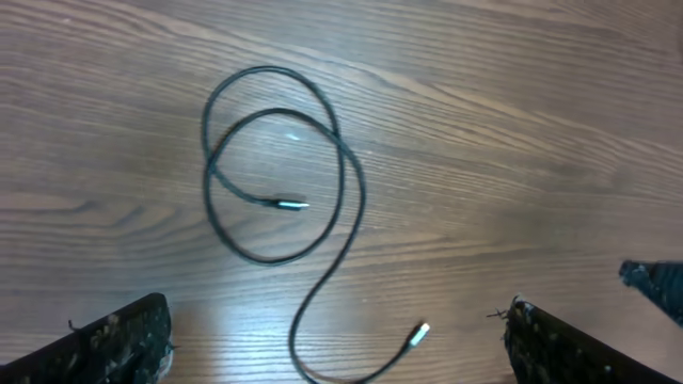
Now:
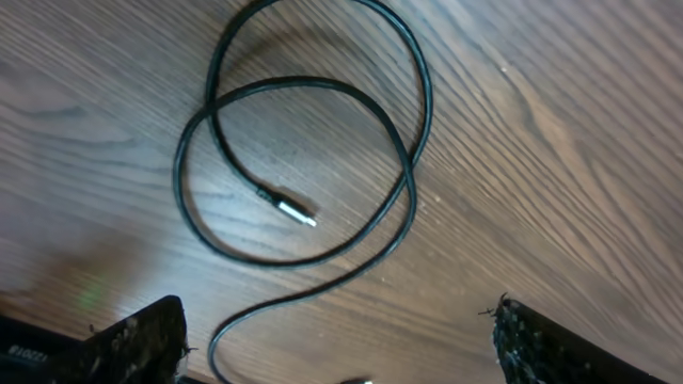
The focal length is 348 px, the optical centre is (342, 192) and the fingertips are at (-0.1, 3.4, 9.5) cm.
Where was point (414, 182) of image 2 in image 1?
[348, 149]
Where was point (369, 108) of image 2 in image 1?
[296, 119]
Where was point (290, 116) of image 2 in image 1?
[259, 147]
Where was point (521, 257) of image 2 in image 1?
[445, 163]
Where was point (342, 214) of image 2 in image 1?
[320, 193]
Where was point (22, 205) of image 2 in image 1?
[123, 298]
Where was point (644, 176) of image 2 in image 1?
[467, 78]
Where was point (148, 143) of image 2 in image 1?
[186, 207]
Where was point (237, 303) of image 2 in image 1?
[292, 304]
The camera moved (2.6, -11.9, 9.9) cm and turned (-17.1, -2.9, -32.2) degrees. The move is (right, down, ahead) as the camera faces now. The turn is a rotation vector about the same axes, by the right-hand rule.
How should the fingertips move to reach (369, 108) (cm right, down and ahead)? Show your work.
Match in image 1: (296, 119)
Lens distortion: small
Corrected for the turn = (296, 119) rotated by (17.1, 2.9, 32.2) degrees = (391, -5)
Parallax in y = -5 − 108 = -113 px
Pixels from centre = -5 − 192 = -197 px
Depth = (focal length × move down − pixels from centre × move ahead) / parallax = (348 × (-11.9) − (-197) × 9.9) / (-113) = (-4141.2 − (-1950.3)) / (-113) = -2190.9 / (-113) = 19.4 cm
Right of the camera = (x − centre x) × depth / focal length = (369 − 342) × 19.4 / 348 = 1.5 cm
Down from the camera = (y − centre y) × depth / focal length = (108 − 192) × 19.4 / 348 = -4.7 cm
From the fingertips = (right, down, depth) − fingertips = (1.5, -4.7, 19.4) − (-0.1, 3.4, 9.5) = (1.6, -8.1, 9.9) cm
Between the fingers? no
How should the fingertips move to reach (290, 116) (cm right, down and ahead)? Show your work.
Match in image 1: (259, 147)
Lens distortion: small
Corrected for the turn = (259, 147) rotated by (17.1, 2.9, 32.2) degrees = (339, 2)
Parallax in y = 2 − 116 = -114 px
Pixels from centre = 2 − 192 = -190 px
Depth = (focal length × move down − pixels from centre × move ahead) / parallax = (348 × (-11.9) − (-190) × 9.9) / (-114) = (-4141.2 − (-1881)) / (-114) = -2260.2 / (-114) = 19.8 cm
Right of the camera = (x − centre x) × depth / focal length = (290 − 342) × 19.8 / 348 = -3.0 cm
Down from the camera = (y − centre y) × depth / focal length = (116 − 192) × 19.8 / 348 = -4.3 cm
From the fingertips = (right, down, depth) − fingertips = (-3.0, -4.3, 19.8) − (-0.1, 3.4, 9.5) = (-2.9, -7.7, 10.3) cm
Between the fingers? no
